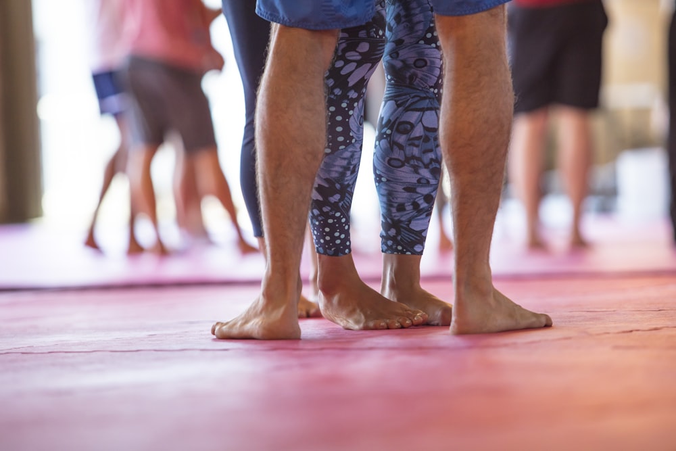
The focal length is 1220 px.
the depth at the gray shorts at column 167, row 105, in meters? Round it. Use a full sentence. The camera's distance to the gray shorts at column 167, row 105 comes out to 4.8 m.
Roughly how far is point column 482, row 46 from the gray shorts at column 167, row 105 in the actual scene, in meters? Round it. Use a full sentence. Going straight from point column 482, row 46 to the gray shorts at column 167, row 105 covers 2.3 m.
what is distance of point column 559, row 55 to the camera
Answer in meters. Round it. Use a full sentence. Looking through the camera, point column 559, row 55 is about 4.7 m away.
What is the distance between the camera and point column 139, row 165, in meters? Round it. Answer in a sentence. The camera's distance to point column 139, row 165 comes out to 5.0 m.
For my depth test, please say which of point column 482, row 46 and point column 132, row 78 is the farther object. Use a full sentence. Checking point column 482, row 46 against point column 132, row 78, the farther from the camera turns out to be point column 132, row 78.
